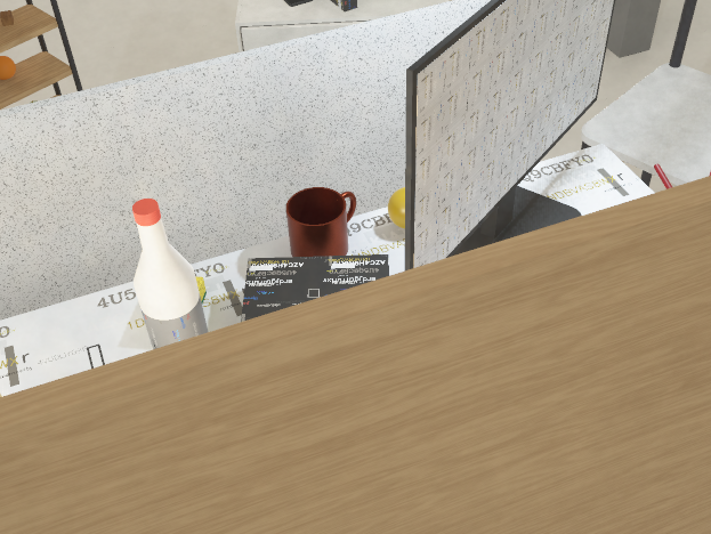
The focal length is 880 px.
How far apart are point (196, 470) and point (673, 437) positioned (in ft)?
1.375

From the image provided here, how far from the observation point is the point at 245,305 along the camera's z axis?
122.2cm

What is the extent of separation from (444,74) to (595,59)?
19.87 inches

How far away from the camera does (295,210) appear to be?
1367 mm

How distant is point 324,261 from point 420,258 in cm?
19.0

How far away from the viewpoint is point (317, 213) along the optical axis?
54.97 inches

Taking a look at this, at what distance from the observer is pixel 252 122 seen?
1.634 metres

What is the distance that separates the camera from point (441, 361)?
536 mm

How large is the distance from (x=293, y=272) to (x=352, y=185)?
594 mm

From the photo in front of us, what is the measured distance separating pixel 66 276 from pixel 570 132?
1781 mm

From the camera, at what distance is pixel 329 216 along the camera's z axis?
1.396m

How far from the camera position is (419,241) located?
1.116 metres

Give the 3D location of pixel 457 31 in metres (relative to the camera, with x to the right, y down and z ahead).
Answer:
(0.112, -0.260, 0.982)

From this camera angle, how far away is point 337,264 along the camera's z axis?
127.5cm

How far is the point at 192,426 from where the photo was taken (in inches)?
19.12

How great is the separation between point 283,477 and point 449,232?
0.679 metres

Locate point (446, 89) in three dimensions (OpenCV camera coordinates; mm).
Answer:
(104, -202, 1010)

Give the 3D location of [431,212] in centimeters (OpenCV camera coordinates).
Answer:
(9.6, -6.8, 111.3)
